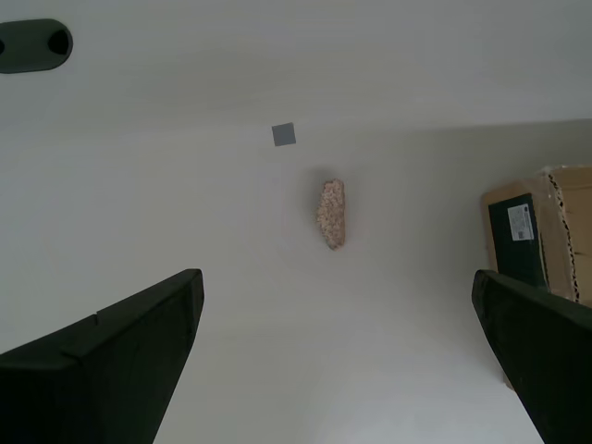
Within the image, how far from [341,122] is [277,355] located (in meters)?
0.25

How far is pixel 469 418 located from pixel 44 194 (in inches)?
19.60

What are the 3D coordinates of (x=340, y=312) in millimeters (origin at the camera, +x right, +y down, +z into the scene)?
(39, 86, 374)

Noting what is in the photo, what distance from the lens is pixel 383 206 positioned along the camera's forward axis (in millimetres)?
381

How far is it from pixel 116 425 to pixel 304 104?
14.41 inches

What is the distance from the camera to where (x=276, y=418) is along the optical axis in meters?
0.37

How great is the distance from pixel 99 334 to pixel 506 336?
92 millimetres

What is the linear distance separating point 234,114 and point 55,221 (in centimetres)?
22.2

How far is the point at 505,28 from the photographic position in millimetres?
391

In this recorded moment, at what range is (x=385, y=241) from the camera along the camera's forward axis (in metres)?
0.38

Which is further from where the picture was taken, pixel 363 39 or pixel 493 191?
pixel 363 39

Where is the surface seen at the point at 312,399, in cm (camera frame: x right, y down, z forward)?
(0.9, 17.3, 36.7)

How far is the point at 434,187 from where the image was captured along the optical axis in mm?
381

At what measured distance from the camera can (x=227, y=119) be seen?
0.39m

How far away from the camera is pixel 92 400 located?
61 mm

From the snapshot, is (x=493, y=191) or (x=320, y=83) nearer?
(x=493, y=191)

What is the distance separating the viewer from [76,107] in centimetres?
39.6

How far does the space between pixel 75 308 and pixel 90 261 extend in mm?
51

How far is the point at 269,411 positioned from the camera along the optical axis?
367 millimetres

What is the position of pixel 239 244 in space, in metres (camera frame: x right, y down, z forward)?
(-0.066, 0.018, 0.381)
